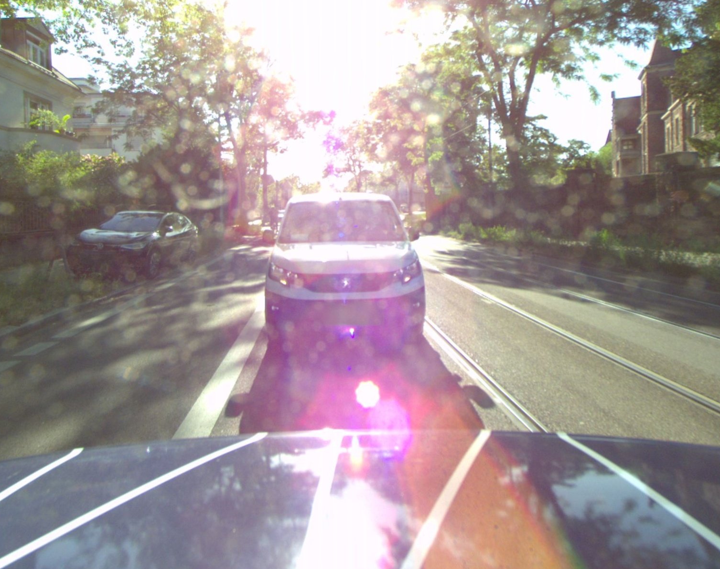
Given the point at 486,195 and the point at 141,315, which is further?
the point at 486,195

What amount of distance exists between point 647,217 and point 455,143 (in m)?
28.0

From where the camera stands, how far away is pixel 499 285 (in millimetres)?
9432

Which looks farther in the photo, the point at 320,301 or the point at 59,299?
the point at 59,299

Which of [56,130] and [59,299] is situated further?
[56,130]

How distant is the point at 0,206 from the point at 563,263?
1533 centimetres

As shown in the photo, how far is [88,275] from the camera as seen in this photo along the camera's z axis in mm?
9313

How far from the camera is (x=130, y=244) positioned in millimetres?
9526

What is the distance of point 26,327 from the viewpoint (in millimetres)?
6187

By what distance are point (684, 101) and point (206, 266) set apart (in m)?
17.5

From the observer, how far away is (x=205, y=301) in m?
8.34

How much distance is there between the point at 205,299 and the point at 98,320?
6.07ft

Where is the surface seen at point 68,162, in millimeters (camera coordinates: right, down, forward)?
(-12642, -5222, 17531)

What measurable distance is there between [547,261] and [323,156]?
6191cm

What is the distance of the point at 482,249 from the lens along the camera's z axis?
657 inches

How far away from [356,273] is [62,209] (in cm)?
1299

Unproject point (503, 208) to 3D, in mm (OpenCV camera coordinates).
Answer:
(8071, -4417, 24781)

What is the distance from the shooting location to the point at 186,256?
492 inches

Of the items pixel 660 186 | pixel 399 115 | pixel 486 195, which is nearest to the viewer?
pixel 660 186

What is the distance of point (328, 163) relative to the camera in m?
73.4

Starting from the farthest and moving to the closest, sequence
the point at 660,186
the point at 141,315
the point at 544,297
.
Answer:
the point at 660,186 > the point at 544,297 > the point at 141,315

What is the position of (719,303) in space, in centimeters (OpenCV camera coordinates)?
(597, 24, 773)

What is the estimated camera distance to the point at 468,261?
13.5m
